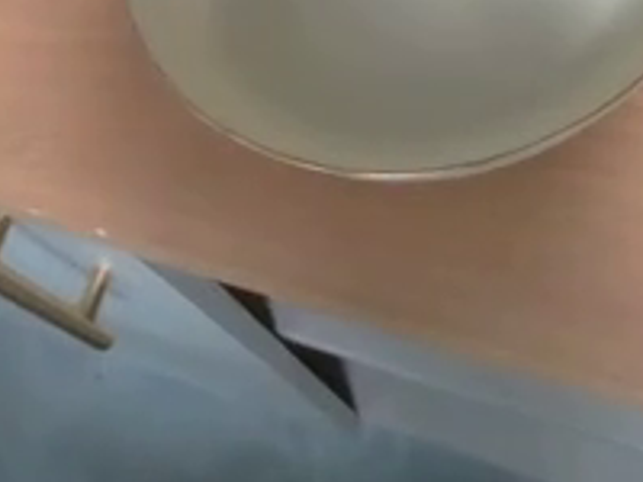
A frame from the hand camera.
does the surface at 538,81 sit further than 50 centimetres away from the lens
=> Nope
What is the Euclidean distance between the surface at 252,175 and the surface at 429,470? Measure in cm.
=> They're about 75 centimetres apart.
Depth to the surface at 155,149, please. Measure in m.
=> Maybe 0.28 metres.
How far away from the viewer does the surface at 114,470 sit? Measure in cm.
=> I'd estimate 105 centimetres.
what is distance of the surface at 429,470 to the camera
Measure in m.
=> Roughly 0.98 metres.
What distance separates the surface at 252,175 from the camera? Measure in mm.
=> Maybe 267 millimetres.
